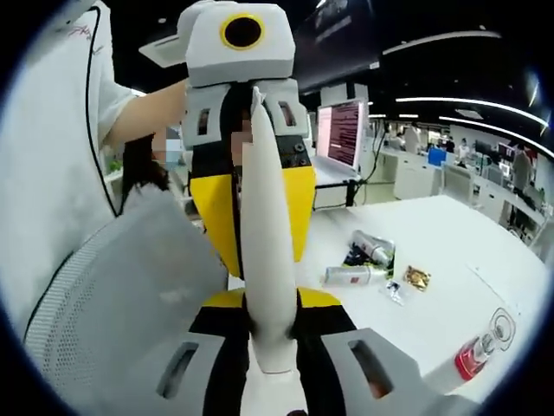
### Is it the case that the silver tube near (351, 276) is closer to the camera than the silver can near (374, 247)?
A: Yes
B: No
A

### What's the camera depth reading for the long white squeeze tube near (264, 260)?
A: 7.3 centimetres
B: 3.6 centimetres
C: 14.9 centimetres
A

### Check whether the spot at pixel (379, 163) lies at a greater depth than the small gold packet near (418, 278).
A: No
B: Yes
B

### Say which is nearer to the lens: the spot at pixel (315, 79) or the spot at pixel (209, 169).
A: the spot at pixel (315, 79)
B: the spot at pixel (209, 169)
B

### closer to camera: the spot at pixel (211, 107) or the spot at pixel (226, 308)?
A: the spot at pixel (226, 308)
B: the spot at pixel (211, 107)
A

